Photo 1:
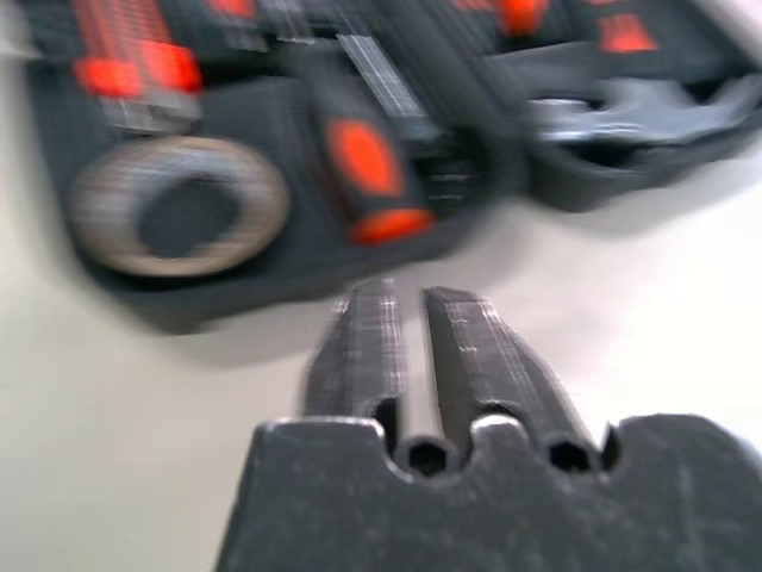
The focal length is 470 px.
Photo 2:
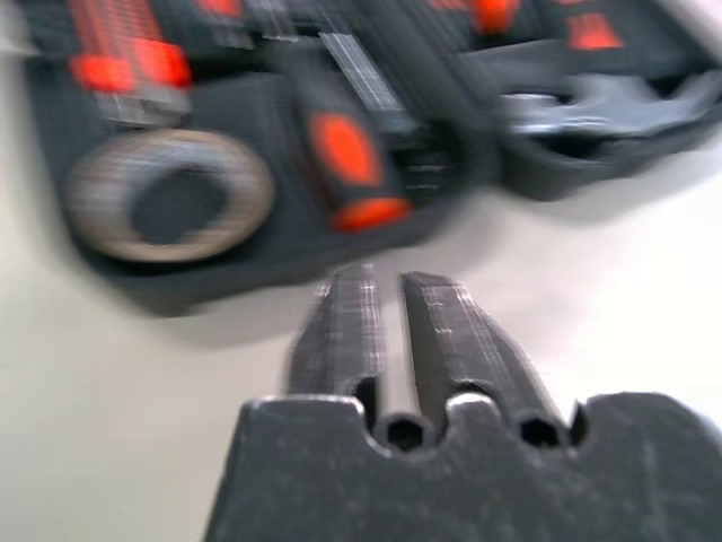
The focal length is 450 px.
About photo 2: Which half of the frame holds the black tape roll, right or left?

left

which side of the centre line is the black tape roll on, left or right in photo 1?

left

